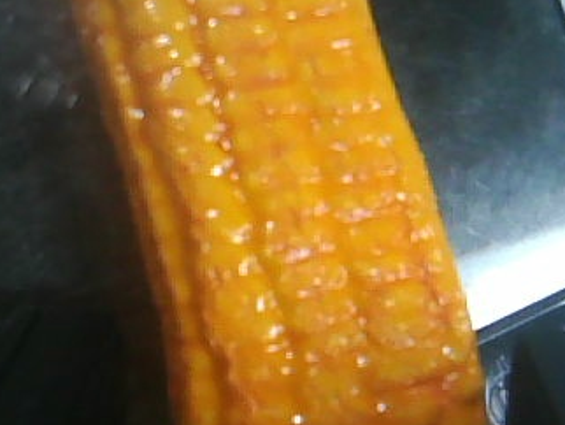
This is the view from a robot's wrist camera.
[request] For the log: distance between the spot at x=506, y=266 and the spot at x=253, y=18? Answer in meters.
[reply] roughly 0.076 m
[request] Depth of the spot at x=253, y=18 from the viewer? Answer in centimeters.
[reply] roughly 10.3 cm
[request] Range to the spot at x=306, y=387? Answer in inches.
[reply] roughly 3.9 in
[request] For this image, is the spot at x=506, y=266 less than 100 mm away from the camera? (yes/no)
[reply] no
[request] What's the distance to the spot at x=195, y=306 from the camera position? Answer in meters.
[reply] roughly 0.102 m
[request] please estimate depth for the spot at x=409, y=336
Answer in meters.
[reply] roughly 0.103 m
